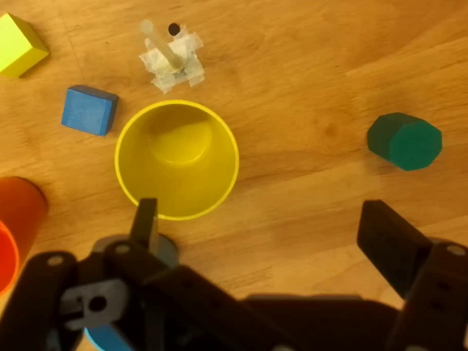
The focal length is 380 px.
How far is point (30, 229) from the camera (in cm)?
28.7
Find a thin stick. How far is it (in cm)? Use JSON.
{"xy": [174, 59], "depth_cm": 27.9}
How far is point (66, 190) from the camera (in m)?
0.331
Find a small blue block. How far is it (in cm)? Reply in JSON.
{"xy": [90, 105], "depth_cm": 27.9}
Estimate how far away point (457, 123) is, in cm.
31.1
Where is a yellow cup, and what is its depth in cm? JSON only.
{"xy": [176, 156], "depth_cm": 32.0}
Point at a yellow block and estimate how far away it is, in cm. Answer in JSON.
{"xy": [12, 49], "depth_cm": 26.9}
